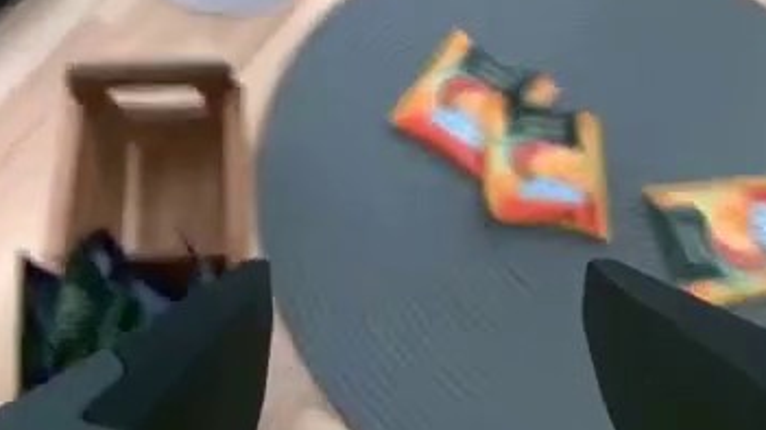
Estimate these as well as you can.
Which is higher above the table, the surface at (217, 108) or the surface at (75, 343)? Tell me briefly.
Of the surface at (217, 108) and the surface at (75, 343), the surface at (75, 343) is higher.
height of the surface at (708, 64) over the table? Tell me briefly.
The surface at (708, 64) is 0.0 cm above the table.
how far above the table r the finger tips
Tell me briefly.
The tool tip's height over the table is 20.9 cm.
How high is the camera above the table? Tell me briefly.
The camera is 31.1 cm above the table.
